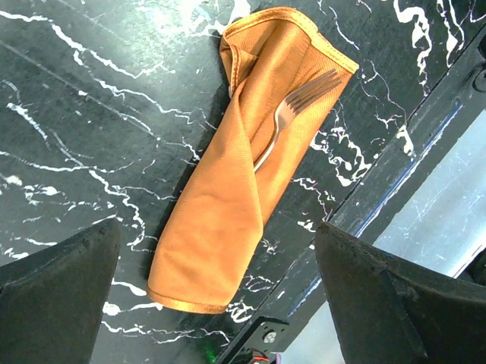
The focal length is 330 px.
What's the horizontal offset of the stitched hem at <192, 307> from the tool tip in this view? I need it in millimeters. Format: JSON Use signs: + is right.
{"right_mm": -23}

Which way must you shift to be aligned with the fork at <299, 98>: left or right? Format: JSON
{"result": "right"}

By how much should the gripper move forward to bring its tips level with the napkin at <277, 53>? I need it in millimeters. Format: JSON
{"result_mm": 124}

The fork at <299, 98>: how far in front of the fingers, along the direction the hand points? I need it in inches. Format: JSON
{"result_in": 5.5}

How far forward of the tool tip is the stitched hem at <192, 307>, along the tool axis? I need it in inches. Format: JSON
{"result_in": 0.7}

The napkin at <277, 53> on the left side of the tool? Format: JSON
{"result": false}

